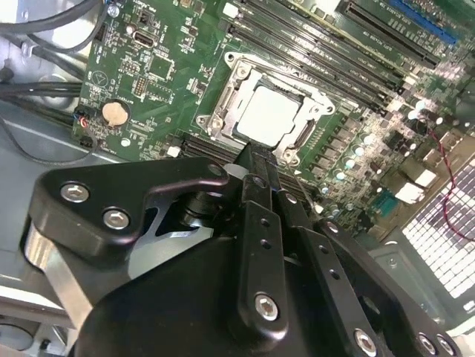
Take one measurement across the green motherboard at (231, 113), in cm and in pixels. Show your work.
Actual size ~ 32.2 cm
Edges: (76, 113), (456, 113)
Size in the image = 456 - 76 = 380 px
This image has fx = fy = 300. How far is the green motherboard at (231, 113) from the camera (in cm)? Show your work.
Depth = focal length * actual size / size in the image = 300 * 32.2 / 380 = 25.4 cm
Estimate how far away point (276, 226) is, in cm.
9.6
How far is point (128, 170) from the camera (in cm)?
8.9
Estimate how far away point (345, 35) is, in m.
0.221
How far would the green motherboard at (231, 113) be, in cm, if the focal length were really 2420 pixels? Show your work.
Depth = focal length * actual size / size in the image = 2420 * 32.2 / 380 = 205.1 cm
